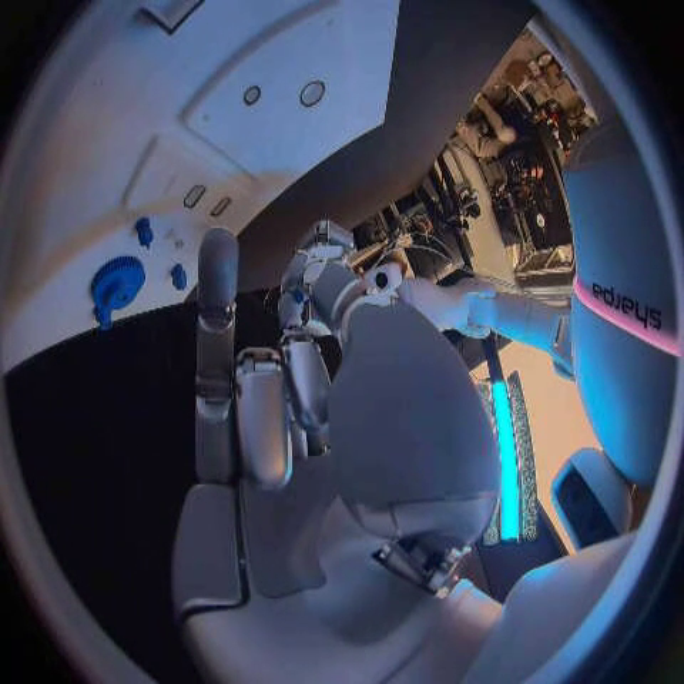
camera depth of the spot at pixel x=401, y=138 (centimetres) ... 23.1
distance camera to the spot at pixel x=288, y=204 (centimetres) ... 25.8
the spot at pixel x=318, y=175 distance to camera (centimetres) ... 23.2
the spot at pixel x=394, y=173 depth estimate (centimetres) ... 34.8
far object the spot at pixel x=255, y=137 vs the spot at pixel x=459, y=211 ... spot at pixel x=459, y=211
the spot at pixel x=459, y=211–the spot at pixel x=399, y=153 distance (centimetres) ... 33.1
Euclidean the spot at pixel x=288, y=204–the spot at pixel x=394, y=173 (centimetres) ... 25.3
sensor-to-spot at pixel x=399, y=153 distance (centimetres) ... 27.4
